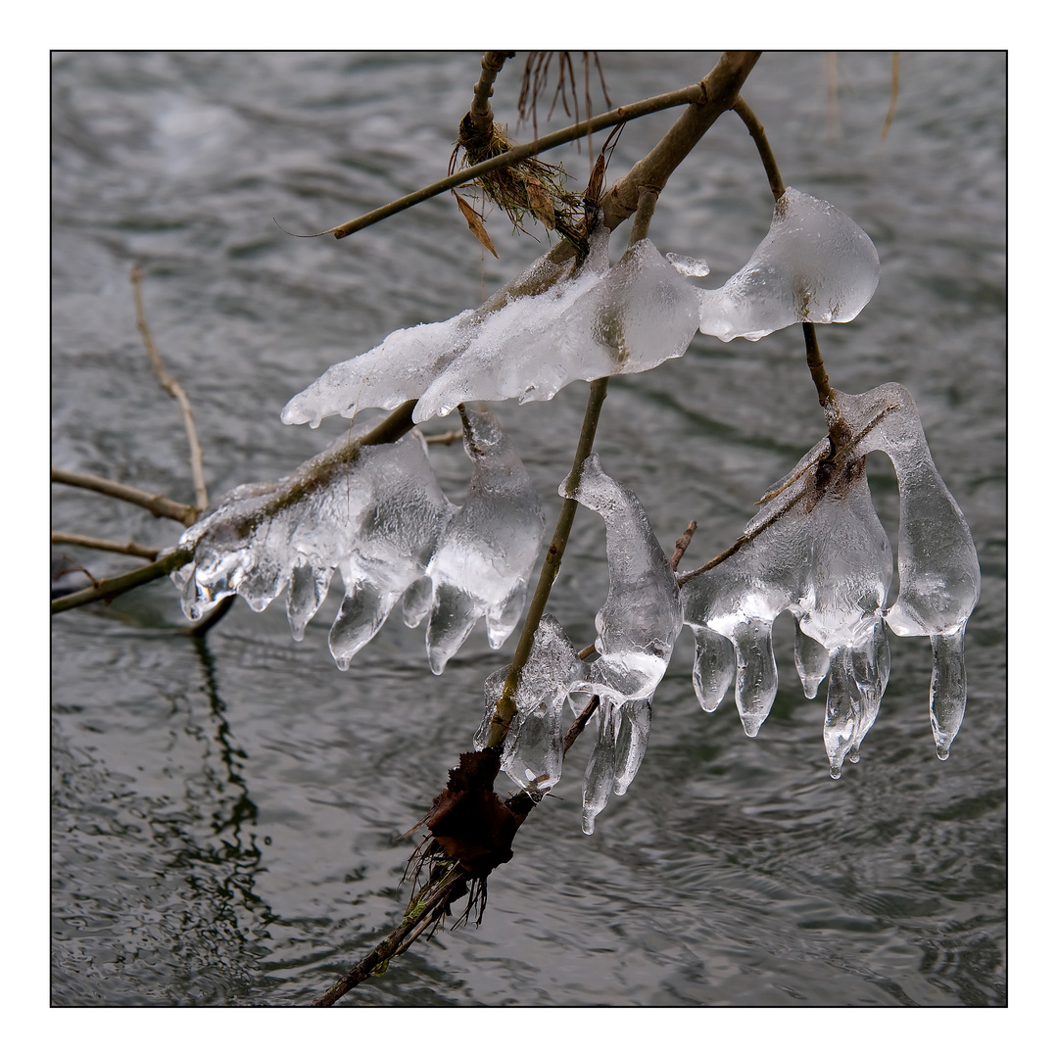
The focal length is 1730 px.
1. Length of the diagonal branch at pixel (642, 172)? Round it.
8 inches
2. distance camera the tree branch at pixel (528, 151)
Round it.
28 inches
3. The diagonal branch at pixel (642, 172) is how far from the camera? Round it.
29 inches
